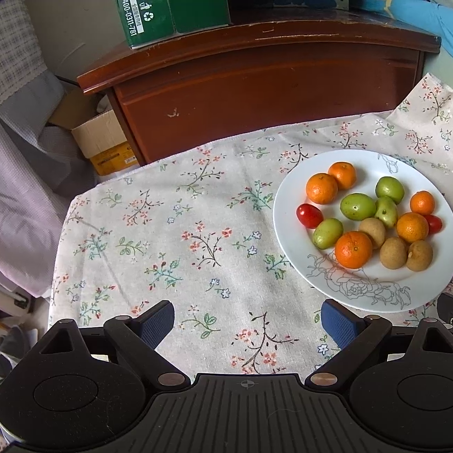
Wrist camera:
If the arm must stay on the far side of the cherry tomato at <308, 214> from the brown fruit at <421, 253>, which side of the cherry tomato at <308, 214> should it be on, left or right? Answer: Left
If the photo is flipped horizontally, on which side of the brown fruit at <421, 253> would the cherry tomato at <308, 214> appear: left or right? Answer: Right
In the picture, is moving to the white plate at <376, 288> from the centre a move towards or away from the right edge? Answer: Towards
